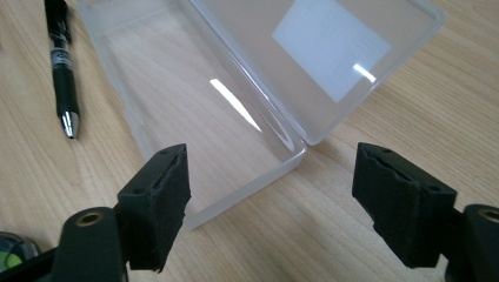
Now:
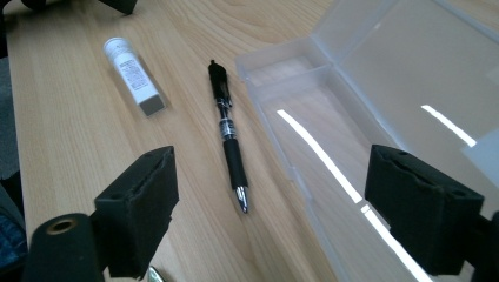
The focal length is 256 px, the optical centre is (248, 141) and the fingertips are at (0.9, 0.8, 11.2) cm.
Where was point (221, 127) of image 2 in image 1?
[51, 57]
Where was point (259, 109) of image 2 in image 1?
[97, 35]
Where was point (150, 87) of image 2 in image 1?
out of view
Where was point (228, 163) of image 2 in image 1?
[56, 91]
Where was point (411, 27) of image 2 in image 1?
out of view
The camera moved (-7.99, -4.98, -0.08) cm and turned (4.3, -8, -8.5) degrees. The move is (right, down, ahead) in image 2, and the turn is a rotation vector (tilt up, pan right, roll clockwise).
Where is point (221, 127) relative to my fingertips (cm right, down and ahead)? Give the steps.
In image 1: (51, 57)
Lens distortion: small
With the camera's turn undone = (51, 57) rotated by (-4.3, 8, 8.5) degrees = (118, 61)
Disparity in x = 118 - 221 = -103 px
Pixels from centre = 118 - 248 = -130 px
Depth = (focal length · move right - pixels from centre · move ahead) / disparity = (256 · (-7.99) - (-130) · (-0.08)) / (-103) = (-2045.44 - 10.4) / (-103) = -2055.84 / (-103) = 20.0 cm
Right of the camera = (x - centre x) · depth / focal length = (221 - 248) · 20.0 / 256 = -2.1 cm
Down from the camera = (y - centre y) · depth / focal length = (127 - 141) · 20.0 / 256 = -1.1 cm
Offset = (right, down, depth) - fingertips = (-2.1, -1.1, 20.0) - (0.9, 0.8, 11.2) = (-3.0, -1.9, 8.8) cm
Between the fingers? no
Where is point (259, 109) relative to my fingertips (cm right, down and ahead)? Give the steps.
In image 1: (97, 35)
Lens distortion: small
With the camera's turn undone = (97, 35) rotated by (-4.3, 8, 8.5) degrees = (159, 46)
Disparity in x = 159 - 259 = -100 px
Pixels from centre = 159 - 248 = -89 px
Depth = (focal length · move right - pixels from centre · move ahead) / disparity = (256 · (-7.99) - (-89) · (-0.08)) / (-100) = (-2045.44 - 7.12) / (-100) = -2052.56 / (-100) = 20.5 cm
Right of the camera = (x - centre x) · depth / focal length = (259 - 248) · 20.5 / 256 = 0.9 cm
Down from the camera = (y - centre y) · depth / focal length = (109 - 141) · 20.5 / 256 = -2.6 cm
Offset = (right, down, depth) - fingertips = (0.9, -2.6, 20.5) - (0.9, 0.8, 11.2) = (0.0, -3.4, 9.3) cm
Between the fingers? no
